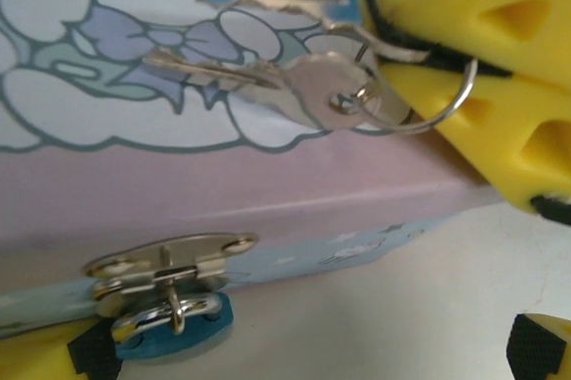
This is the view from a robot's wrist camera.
Q1. Which way is the pale blue cartoon tin at (187, 201), left or right of the gripper jaws? Answer in JSON.
A1. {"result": "left"}

Q2. Determine whether the padlock at (186, 340) is positioned to the right of the gripper in the frame. Answer in JSON.
A2. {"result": false}

